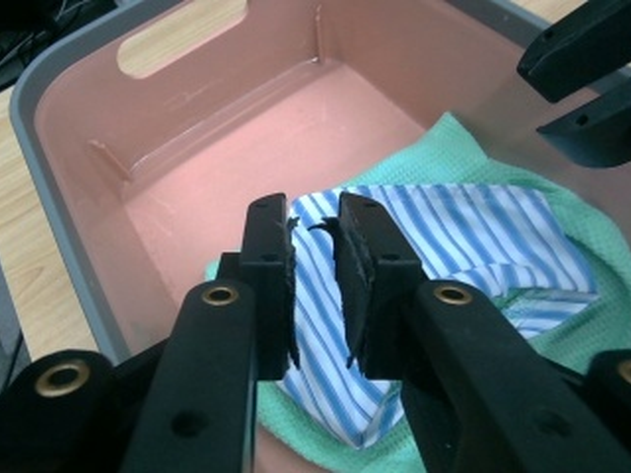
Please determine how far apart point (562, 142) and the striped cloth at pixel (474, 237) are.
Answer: 7.4 cm
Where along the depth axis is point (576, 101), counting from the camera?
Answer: 16.9 cm
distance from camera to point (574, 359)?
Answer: 18.4 cm
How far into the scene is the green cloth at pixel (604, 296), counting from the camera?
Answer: 18.4 cm
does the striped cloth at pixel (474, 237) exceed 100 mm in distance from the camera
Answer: yes
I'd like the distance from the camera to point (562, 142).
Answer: 12.3 cm
